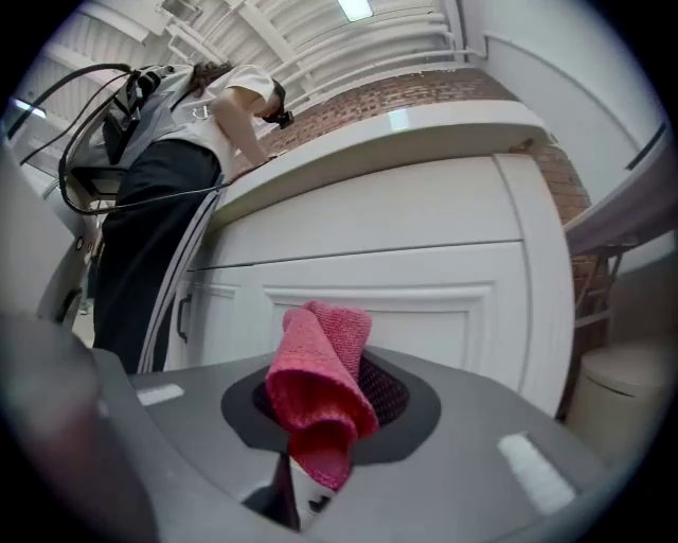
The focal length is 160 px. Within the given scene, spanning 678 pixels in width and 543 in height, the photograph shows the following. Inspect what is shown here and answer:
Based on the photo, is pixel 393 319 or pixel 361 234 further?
pixel 361 234

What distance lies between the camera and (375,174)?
16.9cm

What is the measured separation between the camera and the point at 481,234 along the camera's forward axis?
0.107 m

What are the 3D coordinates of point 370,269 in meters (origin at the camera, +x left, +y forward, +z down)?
(-0.030, 0.149, 0.003)

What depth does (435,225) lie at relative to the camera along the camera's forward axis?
0.421ft

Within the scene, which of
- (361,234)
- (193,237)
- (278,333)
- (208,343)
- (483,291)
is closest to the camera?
(483,291)

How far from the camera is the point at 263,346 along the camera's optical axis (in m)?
0.191

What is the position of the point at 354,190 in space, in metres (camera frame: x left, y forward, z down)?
(-0.019, 0.178, -0.091)

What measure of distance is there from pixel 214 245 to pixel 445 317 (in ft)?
1.497

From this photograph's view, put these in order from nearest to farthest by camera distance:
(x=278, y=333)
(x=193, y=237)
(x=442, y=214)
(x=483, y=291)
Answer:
(x=483, y=291), (x=442, y=214), (x=278, y=333), (x=193, y=237)

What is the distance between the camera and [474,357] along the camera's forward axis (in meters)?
0.093

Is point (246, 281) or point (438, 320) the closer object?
point (438, 320)

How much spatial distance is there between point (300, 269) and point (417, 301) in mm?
131

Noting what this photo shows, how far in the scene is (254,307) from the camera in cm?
21.4

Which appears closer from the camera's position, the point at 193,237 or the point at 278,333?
the point at 278,333

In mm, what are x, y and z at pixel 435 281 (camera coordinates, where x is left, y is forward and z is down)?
(-81, 120, 12)

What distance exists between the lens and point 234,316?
23.4cm

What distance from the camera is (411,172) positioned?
14.9cm

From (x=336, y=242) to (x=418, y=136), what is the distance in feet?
0.457

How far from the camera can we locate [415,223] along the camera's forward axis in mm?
137

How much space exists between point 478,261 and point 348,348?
0.122 meters

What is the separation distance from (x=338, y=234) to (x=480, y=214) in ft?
0.462

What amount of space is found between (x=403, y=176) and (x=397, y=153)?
2.6cm
